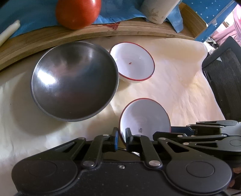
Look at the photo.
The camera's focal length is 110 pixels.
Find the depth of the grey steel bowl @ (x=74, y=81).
about 16.0 centimeters
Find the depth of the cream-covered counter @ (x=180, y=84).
about 26.0 centimeters
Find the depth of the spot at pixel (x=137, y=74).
about 22.3 centimeters
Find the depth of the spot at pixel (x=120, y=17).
about 16.6 centimeters
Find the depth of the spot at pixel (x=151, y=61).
about 20.5 centimeters
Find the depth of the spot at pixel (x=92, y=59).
about 15.8 centimeters
